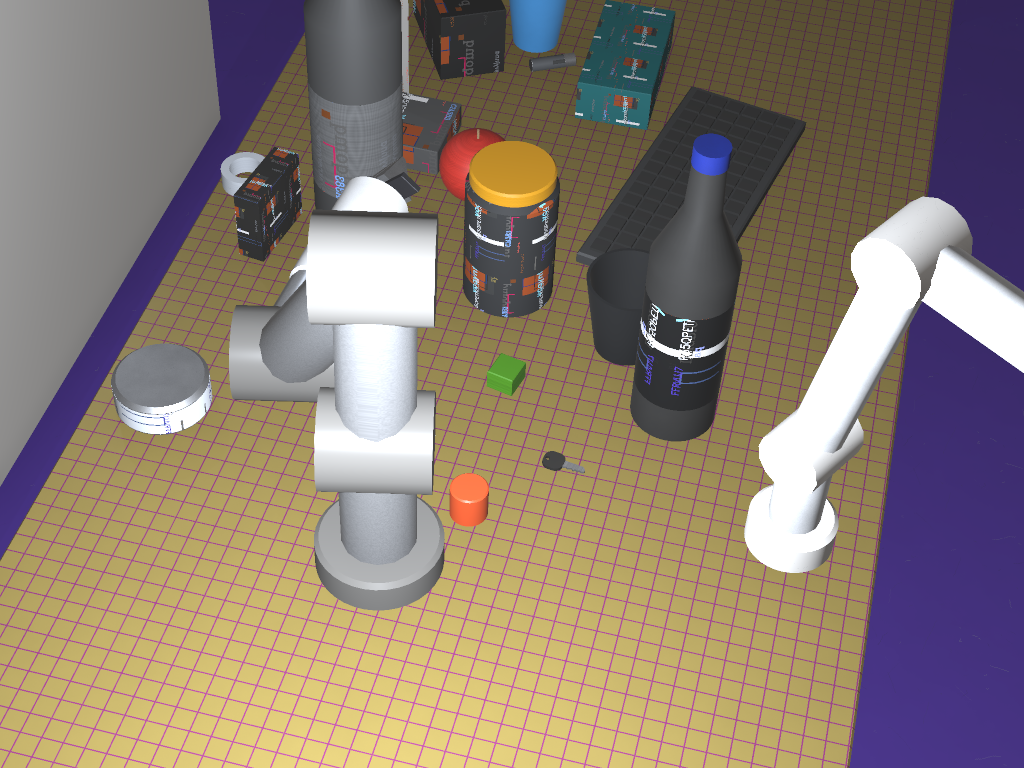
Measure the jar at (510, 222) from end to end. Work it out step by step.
True size ≈ 16.5 cm
Edge pixels: (507, 317), (514, 141)
Apparent size = sqrt((514 - 507)^2 + (317 - 141)^2) = 176 px
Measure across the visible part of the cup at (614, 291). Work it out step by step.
True size ≈ 10.1 cm
Edge pixels: (606, 359), (620, 249)
Apparent size = sqrt((620 - 606)^2 + (359 - 249)^2) = 111 px
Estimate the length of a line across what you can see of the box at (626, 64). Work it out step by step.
True size ≈ 8.3 cm
Edge pixels: (588, 53), (662, 74)
Apparent size = sqrt((662 - 588)^2 + (74 - 53)^2) = 77 px
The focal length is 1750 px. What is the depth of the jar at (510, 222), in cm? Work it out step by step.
Distance from the camera = focal length * true size / apparent size = 1750 * 16.5 / 176 = 164.1 cm
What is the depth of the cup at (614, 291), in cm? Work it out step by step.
Distance from the camera = focal length * true size / apparent size = 1750 * 10.1 / 111 = 159.2 cm
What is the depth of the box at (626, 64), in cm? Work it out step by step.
Distance from the camera = focal length * true size / apparent size = 1750 * 8.3 / 77 = 188.6 cm
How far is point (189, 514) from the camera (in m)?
1.465
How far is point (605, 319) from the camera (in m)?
1.559
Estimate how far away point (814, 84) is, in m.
1.907
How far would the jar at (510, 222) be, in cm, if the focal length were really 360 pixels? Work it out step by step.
Distance from the camera = focal length * true size / apparent size = 360 * 16.5 / 176 = 33.8 cm
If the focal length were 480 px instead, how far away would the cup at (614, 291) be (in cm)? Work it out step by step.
Distance from the camera = focal length * true size / apparent size = 480 * 10.1 / 111 = 43.7 cm
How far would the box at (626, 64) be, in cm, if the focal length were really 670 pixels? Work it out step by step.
Distance from the camera = focal length * true size / apparent size = 670 * 8.3 / 77 = 72.2 cm
